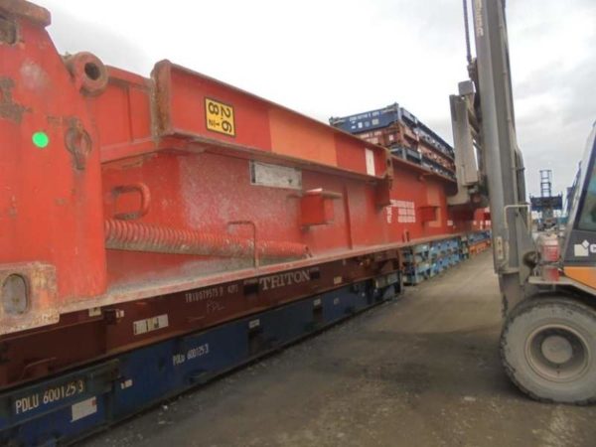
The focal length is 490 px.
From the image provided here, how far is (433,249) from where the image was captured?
12789mm

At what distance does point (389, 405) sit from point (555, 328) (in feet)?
4.91

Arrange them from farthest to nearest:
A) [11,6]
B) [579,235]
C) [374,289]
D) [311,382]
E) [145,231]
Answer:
1. [374,289]
2. [311,382]
3. [579,235]
4. [145,231]
5. [11,6]

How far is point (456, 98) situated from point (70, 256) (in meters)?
4.64

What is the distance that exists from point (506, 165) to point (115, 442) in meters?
4.16

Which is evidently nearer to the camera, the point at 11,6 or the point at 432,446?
the point at 11,6

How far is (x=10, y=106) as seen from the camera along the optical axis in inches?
78.9

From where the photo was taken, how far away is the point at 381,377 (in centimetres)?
486

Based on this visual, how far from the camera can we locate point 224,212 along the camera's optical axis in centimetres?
387

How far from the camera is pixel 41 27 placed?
2.14m

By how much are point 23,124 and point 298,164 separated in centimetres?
288

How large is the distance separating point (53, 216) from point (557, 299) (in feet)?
12.5

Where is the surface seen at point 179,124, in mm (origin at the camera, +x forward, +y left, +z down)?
(3082, 746, -621)

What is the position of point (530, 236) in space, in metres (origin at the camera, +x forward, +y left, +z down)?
(4.56, -2.17, 0.12)

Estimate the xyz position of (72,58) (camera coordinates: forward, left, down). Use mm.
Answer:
(2303, 1062, -777)

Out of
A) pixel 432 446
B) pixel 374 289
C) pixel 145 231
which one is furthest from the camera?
pixel 374 289

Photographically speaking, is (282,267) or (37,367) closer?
(37,367)

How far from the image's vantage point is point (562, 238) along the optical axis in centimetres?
440

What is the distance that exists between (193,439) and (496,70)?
4266 millimetres

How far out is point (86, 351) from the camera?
3.64m

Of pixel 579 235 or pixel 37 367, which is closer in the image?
pixel 37 367

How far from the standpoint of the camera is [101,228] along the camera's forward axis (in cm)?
237

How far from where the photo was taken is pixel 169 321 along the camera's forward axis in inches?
173
